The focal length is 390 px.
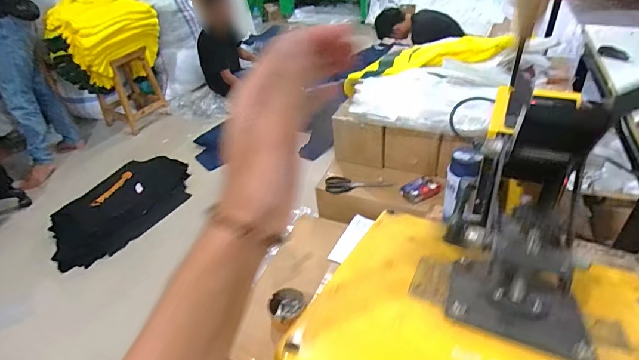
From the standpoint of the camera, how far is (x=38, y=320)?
166.4 cm

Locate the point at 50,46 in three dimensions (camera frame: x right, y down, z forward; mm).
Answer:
(-1251, -622, 1841)

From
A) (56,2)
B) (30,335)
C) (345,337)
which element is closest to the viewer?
(345,337)

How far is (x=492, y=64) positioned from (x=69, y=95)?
210.9cm

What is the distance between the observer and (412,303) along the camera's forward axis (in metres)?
0.40

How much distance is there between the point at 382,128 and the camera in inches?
40.41

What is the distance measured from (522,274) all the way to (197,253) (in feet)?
1.08

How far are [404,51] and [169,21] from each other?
171.5 centimetres

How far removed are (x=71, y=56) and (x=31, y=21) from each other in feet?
0.80

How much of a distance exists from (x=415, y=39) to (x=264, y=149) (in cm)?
231.1

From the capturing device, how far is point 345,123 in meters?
1.04

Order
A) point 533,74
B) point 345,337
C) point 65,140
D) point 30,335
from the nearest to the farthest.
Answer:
point 345,337, point 533,74, point 30,335, point 65,140

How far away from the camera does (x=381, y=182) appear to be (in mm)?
1134

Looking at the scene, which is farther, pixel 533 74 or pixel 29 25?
pixel 29 25

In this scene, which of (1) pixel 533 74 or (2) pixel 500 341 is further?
(1) pixel 533 74

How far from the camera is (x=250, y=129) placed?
0.753 ft

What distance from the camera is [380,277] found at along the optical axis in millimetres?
444

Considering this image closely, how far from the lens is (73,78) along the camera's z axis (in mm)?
2080

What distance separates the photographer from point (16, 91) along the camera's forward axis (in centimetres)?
180.8

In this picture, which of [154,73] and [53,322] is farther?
[154,73]

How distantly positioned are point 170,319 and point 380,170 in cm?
90.7

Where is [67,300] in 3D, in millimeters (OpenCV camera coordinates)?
(-1110, 528, 1742)

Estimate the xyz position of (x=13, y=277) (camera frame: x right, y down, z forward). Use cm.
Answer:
(-132.4, 42.4, 171.9)
